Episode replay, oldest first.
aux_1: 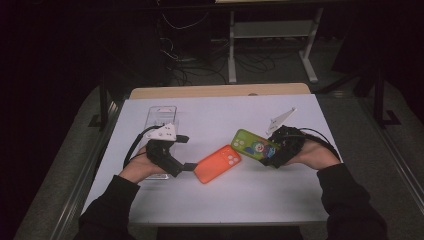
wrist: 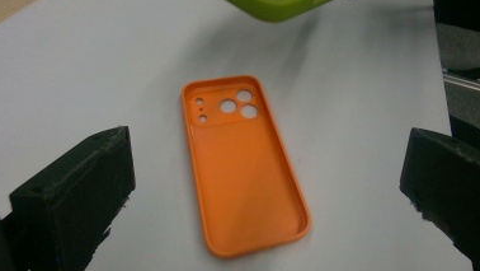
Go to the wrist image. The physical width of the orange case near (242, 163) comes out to 75 millimeters.
